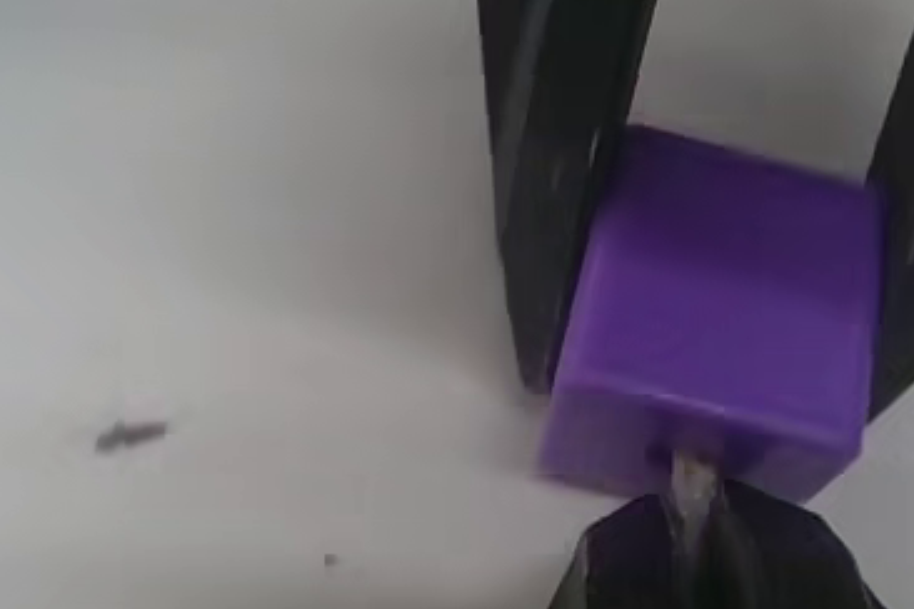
how wide the purple block is (inches)? 1.1
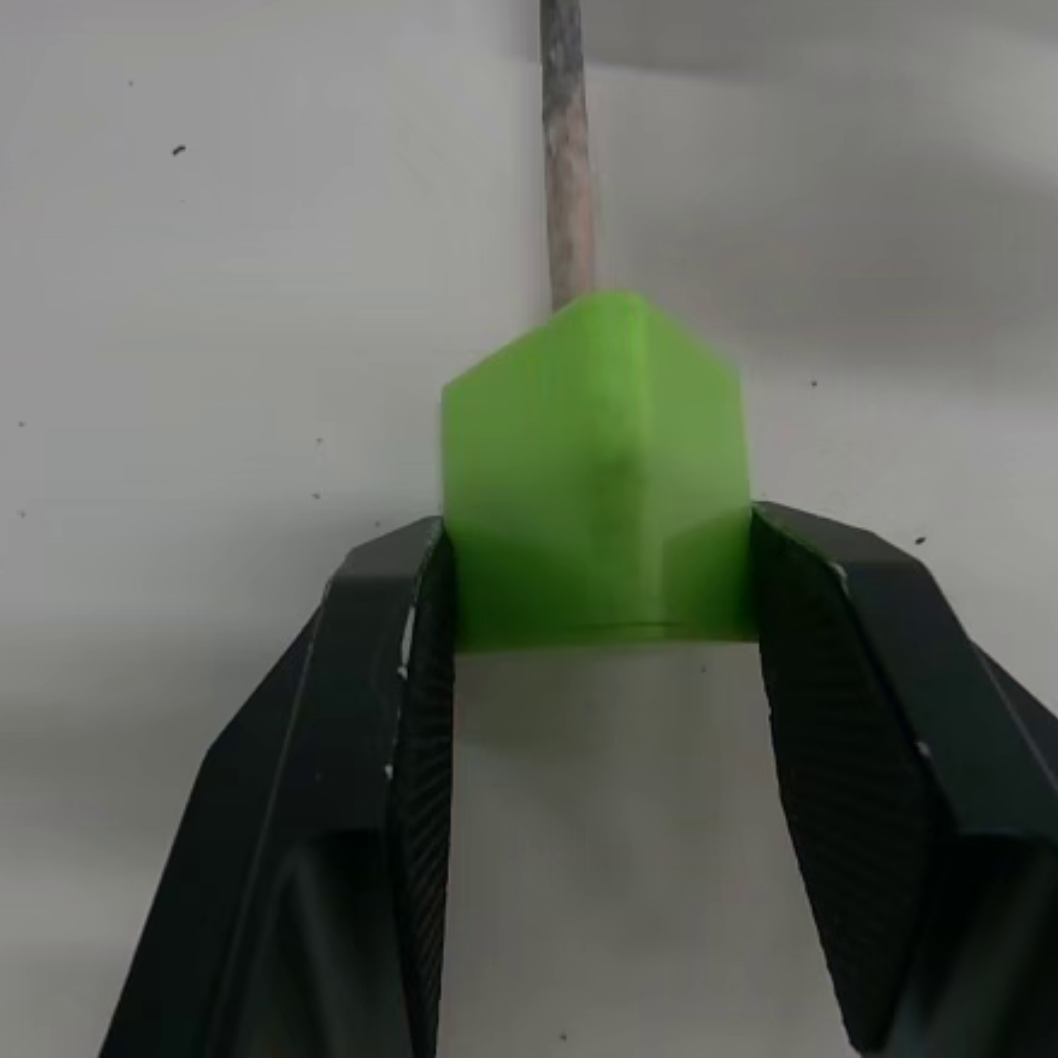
how wide the lime green cube is (inches)? 1.2
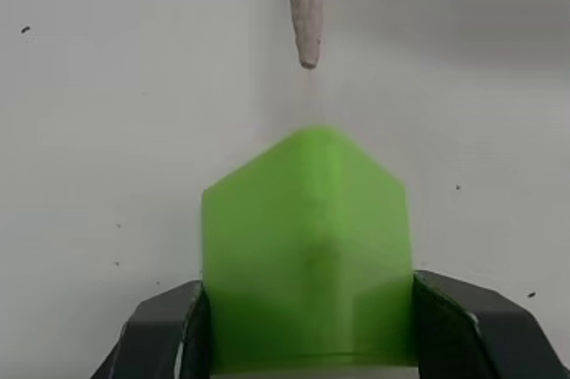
how wide the lime green block is (inches)? 1.2
